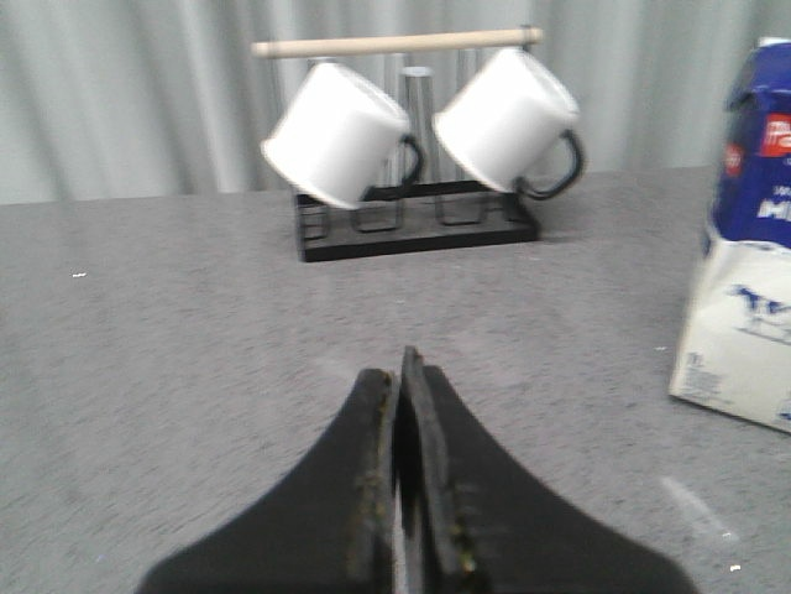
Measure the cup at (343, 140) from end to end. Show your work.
Physical span: about 12.4 cm
Endpoints: (290, 105), (409, 184)
Span in the image = sqrt((409 - 290)^2 + (184 - 105)^2) = 143 px
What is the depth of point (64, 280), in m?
0.54
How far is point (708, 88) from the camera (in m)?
0.73
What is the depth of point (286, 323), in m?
0.47
